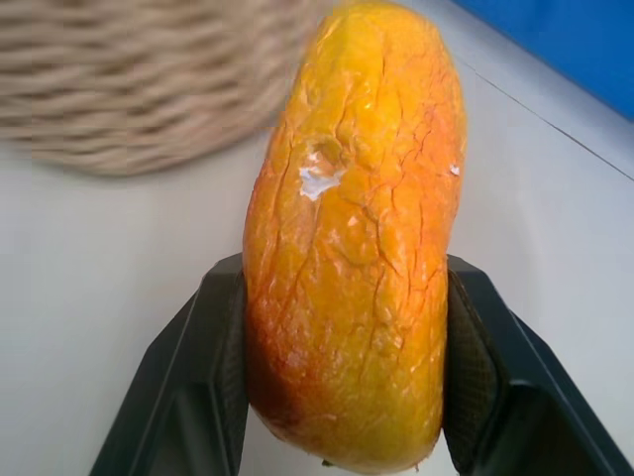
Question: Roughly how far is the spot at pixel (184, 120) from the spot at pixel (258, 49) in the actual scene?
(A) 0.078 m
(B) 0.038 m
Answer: B

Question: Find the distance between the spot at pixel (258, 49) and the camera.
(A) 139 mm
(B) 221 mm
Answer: A

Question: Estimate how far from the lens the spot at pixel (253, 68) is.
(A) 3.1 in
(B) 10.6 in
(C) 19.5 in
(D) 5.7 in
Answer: D

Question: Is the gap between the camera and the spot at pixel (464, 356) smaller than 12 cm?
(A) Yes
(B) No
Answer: A

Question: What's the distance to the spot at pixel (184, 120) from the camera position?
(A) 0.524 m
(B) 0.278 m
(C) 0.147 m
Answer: C

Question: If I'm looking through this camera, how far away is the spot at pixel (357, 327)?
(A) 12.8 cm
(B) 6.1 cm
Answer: B

